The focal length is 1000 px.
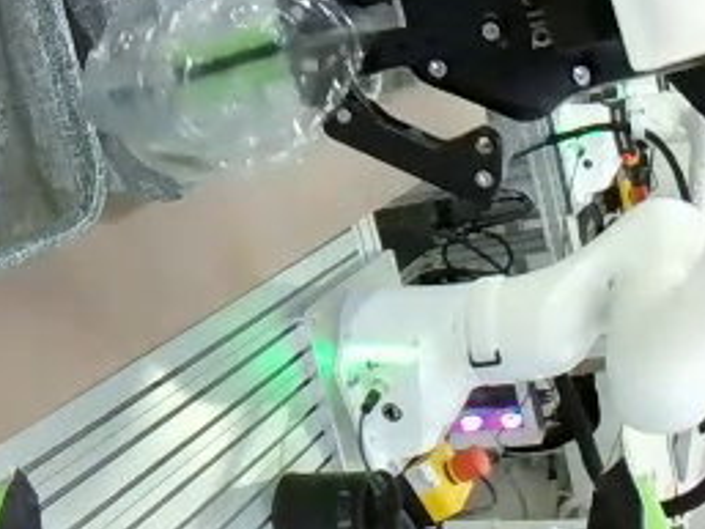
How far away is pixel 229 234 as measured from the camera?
2.200 feet

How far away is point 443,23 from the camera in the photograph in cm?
29.2

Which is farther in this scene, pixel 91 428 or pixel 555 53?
pixel 91 428

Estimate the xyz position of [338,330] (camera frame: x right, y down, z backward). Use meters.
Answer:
(-0.014, 0.070, -1.064)

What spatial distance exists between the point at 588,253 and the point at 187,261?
510 mm

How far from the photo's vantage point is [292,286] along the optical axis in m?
1.03

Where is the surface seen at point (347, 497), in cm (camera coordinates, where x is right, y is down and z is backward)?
(-0.3, 22.3, -94.0)

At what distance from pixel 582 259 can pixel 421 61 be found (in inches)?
28.90

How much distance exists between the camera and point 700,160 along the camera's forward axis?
1.96m

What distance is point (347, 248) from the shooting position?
1.14 metres

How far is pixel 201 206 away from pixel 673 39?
0.48 meters

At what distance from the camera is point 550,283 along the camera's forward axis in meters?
1.00

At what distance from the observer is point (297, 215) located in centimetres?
75.4

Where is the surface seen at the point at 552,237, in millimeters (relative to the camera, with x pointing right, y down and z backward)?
(424, -56, -2079)

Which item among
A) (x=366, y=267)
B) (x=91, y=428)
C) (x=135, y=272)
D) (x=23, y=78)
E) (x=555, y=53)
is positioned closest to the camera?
(x=555, y=53)

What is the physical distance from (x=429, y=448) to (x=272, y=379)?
0.746 feet

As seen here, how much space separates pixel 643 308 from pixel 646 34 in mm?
730

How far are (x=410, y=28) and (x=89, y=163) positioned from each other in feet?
0.65

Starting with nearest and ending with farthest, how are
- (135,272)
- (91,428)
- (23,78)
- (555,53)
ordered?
(555,53) < (23,78) < (135,272) < (91,428)

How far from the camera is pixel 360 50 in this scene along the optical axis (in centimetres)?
29.6

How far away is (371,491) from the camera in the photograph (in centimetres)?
95.3

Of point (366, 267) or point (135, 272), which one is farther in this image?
point (366, 267)

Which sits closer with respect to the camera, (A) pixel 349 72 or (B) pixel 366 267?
(A) pixel 349 72
